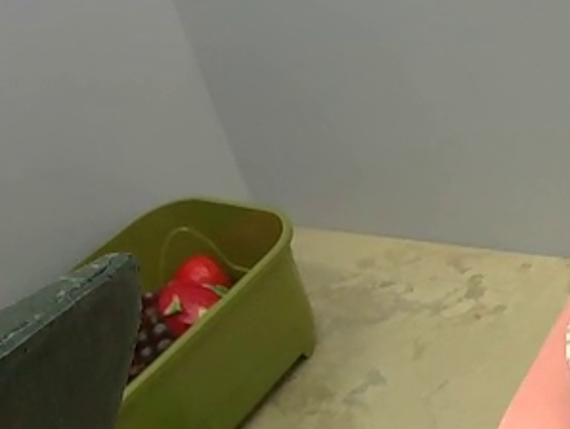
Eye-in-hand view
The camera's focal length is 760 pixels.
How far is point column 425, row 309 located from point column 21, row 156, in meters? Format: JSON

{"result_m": 0.527}

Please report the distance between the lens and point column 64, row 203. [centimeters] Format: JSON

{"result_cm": 99.6}

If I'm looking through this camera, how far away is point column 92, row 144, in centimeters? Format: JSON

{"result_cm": 102.0}

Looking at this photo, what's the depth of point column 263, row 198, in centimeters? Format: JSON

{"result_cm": 122.7}

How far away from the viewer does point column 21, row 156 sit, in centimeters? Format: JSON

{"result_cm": 94.7}

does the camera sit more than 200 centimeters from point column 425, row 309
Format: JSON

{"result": false}

